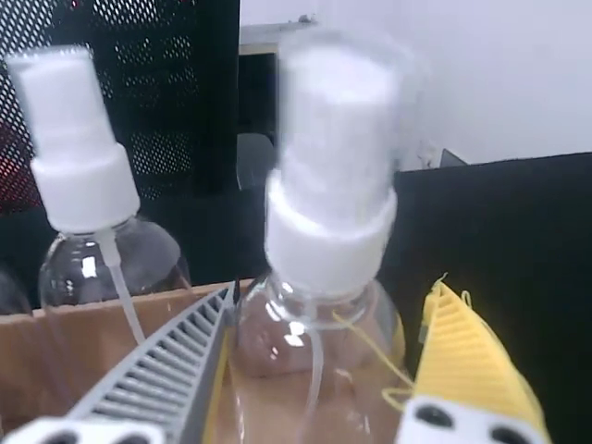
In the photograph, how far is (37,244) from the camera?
0.33 metres

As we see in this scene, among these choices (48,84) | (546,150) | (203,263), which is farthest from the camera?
(546,150)

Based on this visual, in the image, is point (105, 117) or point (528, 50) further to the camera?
point (528, 50)

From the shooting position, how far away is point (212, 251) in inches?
12.54

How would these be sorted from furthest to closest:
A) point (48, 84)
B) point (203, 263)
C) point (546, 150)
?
point (546, 150)
point (203, 263)
point (48, 84)

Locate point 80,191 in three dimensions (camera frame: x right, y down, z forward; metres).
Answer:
(-0.049, -0.006, 0.101)

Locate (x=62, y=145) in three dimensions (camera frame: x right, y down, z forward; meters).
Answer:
(-0.051, -0.016, 0.096)

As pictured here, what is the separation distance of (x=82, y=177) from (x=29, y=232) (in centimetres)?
29.2

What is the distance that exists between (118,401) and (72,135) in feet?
0.19

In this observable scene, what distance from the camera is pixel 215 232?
340 mm

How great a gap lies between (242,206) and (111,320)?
264 millimetres

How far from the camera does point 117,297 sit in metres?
0.11

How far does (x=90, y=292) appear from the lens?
0.358ft

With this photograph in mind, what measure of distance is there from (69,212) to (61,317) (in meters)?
0.03

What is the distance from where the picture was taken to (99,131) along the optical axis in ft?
0.33

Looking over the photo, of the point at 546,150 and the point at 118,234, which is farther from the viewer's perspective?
the point at 546,150

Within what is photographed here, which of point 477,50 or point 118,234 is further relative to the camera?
point 477,50

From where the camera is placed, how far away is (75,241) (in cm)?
10.7

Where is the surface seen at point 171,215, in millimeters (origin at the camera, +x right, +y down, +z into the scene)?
(-98, -1, 364)

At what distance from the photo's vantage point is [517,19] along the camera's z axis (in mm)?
1059

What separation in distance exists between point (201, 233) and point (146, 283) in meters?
0.23

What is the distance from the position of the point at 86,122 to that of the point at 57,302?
4.8 centimetres

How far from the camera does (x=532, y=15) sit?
3.304 feet
